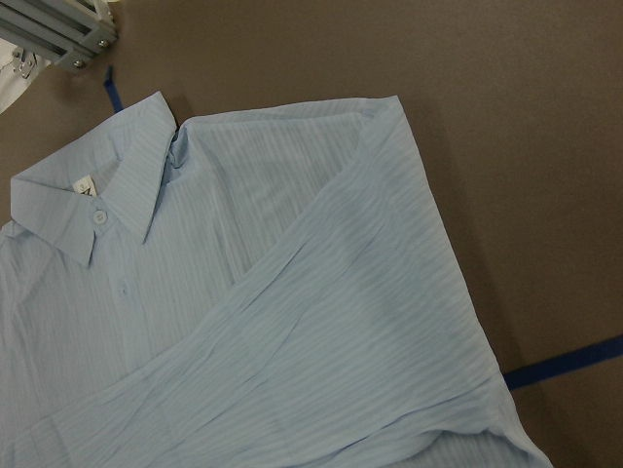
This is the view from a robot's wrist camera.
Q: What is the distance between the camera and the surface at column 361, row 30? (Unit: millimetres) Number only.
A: 315
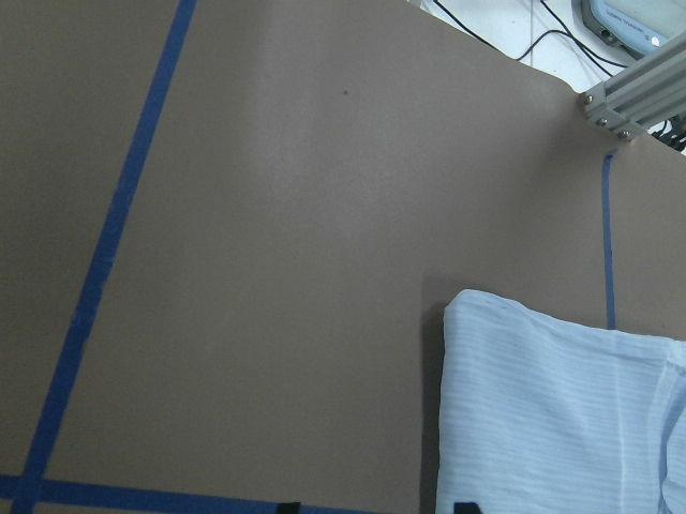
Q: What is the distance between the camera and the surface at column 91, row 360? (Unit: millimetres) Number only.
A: 251
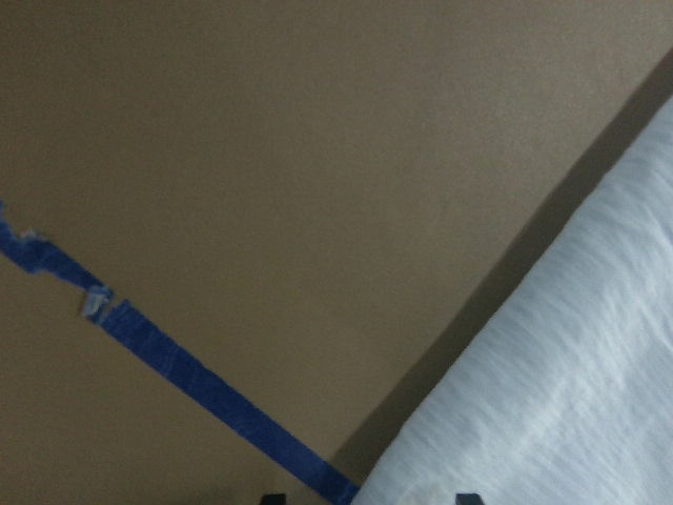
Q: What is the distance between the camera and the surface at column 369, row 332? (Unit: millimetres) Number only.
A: 160
